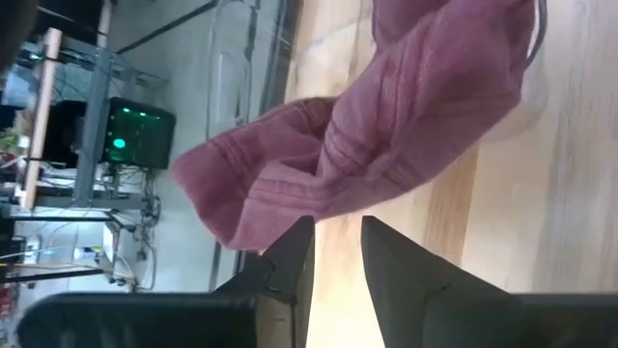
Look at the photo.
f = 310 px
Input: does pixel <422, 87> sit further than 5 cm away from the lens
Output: Yes
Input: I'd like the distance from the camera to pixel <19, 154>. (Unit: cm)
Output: Around 212.4 cm
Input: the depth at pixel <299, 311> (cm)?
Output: Around 6.9 cm
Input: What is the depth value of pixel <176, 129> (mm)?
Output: Around 2543 mm
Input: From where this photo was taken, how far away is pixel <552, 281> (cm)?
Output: Around 19.2 cm
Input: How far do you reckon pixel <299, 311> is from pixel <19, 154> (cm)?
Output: Around 287.1 cm
